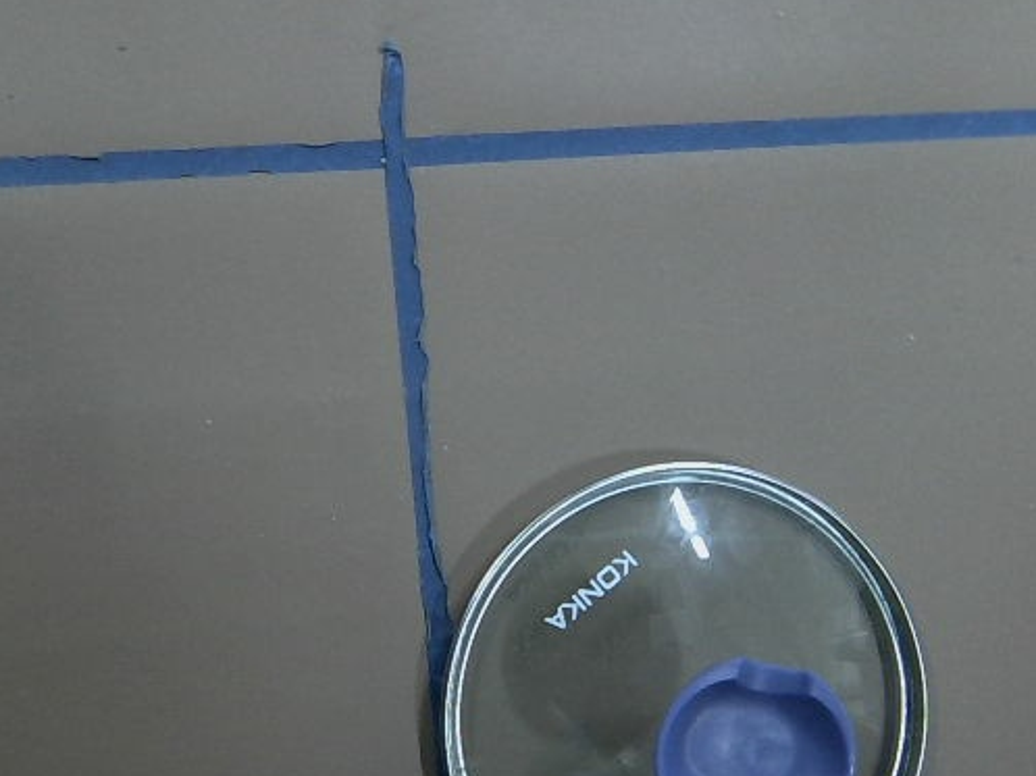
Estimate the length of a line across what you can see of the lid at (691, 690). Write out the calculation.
Real span: about 16.8 cm
Edges: (448, 690), (924, 690)
Span in the image = 924 - 448 = 476 px
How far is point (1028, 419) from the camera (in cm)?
35.9
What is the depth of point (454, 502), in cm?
33.1
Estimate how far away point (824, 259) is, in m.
0.349
